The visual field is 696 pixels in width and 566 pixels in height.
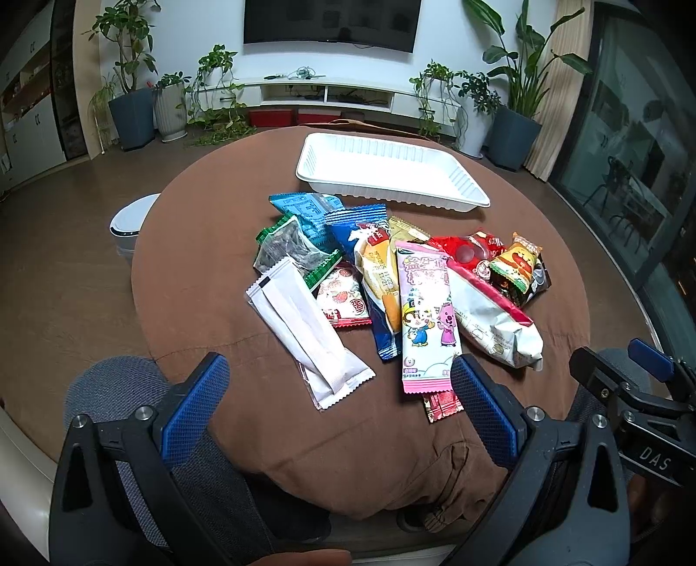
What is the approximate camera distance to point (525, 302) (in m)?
0.245

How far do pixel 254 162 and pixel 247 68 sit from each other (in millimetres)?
2055

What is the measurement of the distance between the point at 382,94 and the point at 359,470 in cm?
252.8

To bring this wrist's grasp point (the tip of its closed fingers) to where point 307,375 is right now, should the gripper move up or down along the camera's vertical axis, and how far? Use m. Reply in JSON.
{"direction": "down", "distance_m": 0.040}

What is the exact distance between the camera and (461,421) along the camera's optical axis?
0.184 meters

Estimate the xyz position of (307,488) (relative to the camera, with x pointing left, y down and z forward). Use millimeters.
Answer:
(23, 145, 145)

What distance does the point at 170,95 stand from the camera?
1477 mm

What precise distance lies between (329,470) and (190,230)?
0.317m

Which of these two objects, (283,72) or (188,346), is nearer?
(188,346)

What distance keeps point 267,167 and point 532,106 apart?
2608 millimetres

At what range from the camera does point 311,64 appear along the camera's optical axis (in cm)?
170.0

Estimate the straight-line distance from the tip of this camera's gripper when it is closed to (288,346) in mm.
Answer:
94

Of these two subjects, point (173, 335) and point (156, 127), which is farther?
point (156, 127)

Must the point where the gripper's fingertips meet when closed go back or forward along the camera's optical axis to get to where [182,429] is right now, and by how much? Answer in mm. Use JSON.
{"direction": "back", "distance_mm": 68}

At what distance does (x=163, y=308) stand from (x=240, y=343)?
0.096 m

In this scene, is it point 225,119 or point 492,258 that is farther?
point 225,119

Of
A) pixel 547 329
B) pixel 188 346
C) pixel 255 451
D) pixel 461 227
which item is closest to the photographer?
pixel 255 451

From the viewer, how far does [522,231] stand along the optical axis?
39.0 centimetres

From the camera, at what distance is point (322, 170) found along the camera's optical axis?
42.9cm

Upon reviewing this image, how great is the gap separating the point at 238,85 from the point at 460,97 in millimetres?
1874

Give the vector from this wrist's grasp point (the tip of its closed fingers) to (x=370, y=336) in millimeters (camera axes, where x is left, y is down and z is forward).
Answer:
(-27, 15, 105)

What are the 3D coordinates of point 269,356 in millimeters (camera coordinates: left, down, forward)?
(59, 63, 213)

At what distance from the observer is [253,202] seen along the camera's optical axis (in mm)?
362

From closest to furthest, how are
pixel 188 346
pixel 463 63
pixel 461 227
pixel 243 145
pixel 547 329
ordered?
pixel 188 346 → pixel 547 329 → pixel 461 227 → pixel 243 145 → pixel 463 63

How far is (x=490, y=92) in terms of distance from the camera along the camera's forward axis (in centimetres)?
175.5

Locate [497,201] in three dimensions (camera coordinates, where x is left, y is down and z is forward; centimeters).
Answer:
(-30.5, -15.3, 44.6)

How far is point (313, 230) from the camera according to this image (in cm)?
27.6
